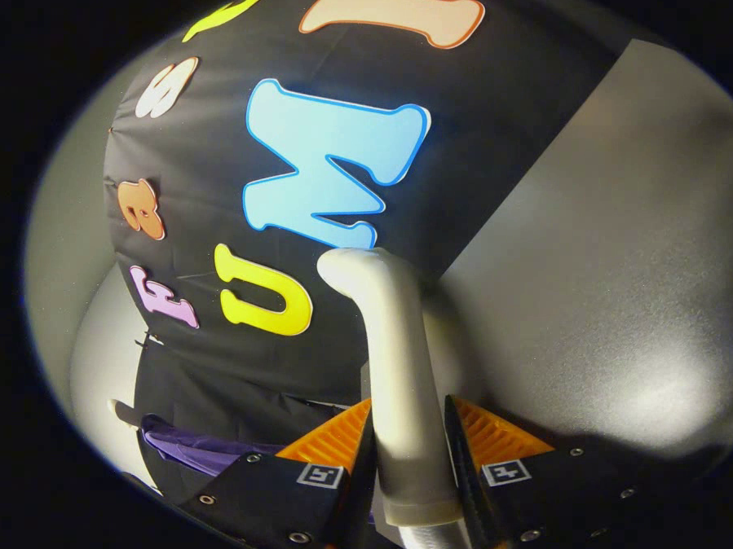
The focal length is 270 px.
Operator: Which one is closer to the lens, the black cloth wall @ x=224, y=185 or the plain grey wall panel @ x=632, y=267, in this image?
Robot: The plain grey wall panel
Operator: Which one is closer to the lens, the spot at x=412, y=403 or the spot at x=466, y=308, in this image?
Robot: The spot at x=412, y=403
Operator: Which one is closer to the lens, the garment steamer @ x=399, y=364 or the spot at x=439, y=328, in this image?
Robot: The garment steamer @ x=399, y=364
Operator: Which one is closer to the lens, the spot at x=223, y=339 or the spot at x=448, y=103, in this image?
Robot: The spot at x=448, y=103
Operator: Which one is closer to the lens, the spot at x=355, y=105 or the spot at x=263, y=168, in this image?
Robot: The spot at x=355, y=105
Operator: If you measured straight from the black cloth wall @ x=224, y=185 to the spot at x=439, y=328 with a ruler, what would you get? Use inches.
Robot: 19.0 in
